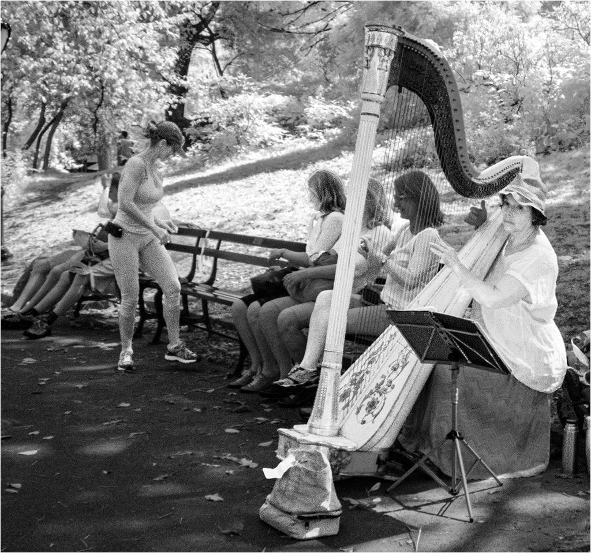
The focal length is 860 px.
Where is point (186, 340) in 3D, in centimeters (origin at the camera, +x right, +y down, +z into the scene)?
(-105, 62, 834)

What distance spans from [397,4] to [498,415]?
32.8 ft

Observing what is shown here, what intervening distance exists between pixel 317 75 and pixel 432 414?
1690cm

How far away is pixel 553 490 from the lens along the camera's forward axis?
4.25m

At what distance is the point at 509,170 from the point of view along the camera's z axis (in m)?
4.31

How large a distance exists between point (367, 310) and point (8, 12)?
11149mm

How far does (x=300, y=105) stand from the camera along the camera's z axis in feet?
63.3

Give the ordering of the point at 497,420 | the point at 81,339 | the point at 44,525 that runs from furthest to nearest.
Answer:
the point at 81,339, the point at 497,420, the point at 44,525

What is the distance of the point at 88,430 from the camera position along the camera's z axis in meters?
5.35

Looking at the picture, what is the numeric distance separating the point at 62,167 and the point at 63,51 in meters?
10.8

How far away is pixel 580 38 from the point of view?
11.2 m

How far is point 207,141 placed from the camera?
1894 centimetres

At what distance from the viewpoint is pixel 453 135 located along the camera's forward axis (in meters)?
3.99

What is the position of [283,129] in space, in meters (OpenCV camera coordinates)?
(-0.26, -3.19, 18.72)

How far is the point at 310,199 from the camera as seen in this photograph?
20.2 ft

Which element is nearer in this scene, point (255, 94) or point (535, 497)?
point (535, 497)

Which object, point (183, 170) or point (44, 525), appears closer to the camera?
point (44, 525)

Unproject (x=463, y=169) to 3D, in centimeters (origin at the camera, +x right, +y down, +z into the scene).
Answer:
(79, -50, 405)

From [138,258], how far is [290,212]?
5525 millimetres

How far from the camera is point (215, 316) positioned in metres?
9.11

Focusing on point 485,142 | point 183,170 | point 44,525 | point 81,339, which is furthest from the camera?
point 183,170

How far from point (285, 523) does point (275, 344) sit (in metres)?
2.38

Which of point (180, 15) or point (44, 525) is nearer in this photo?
point (44, 525)
